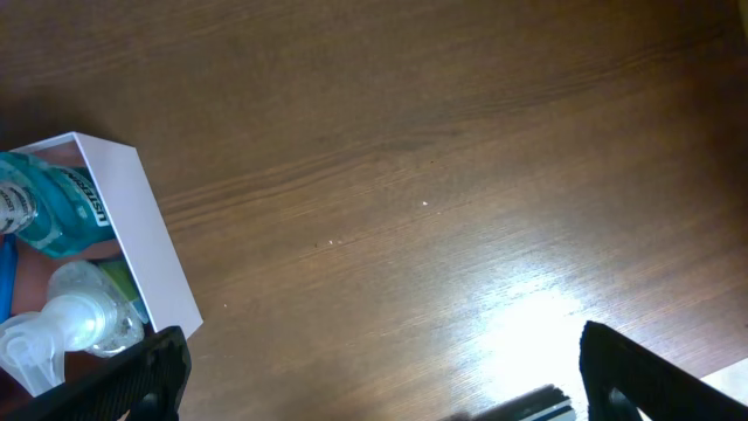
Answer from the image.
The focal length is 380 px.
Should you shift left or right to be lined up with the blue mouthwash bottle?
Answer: left
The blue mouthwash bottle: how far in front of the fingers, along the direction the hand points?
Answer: 15.0 centimeters
